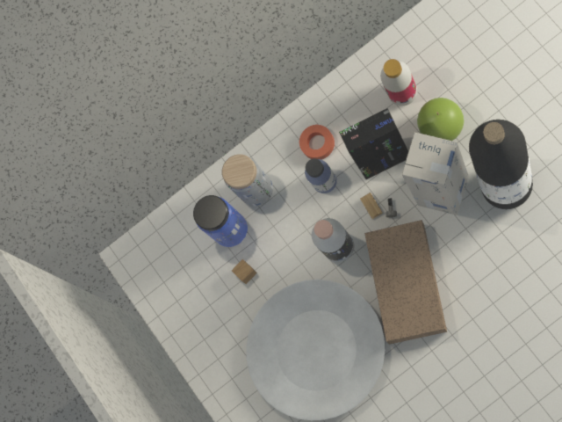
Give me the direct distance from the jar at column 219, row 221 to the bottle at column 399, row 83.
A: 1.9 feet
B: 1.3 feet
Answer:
B: 1.3 feet
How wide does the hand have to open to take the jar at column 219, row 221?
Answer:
0.2 feet
